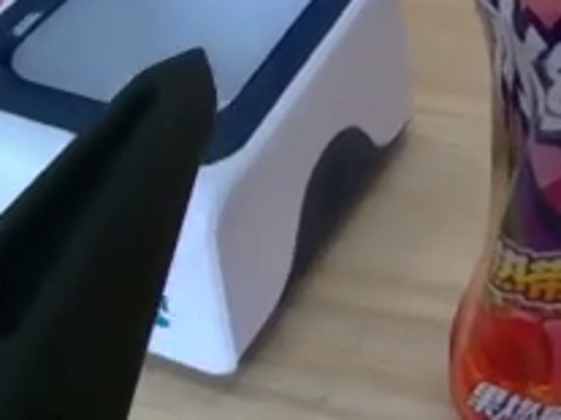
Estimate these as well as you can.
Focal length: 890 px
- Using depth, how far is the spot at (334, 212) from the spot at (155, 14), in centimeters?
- 7.4 cm.
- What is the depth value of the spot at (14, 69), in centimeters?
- 24.7 cm.
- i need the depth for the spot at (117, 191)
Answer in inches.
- 3.9 in.
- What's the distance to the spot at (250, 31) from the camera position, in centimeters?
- 24.5 cm.
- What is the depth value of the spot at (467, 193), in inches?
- 11.0 in.
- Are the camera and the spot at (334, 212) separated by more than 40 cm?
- Nope.
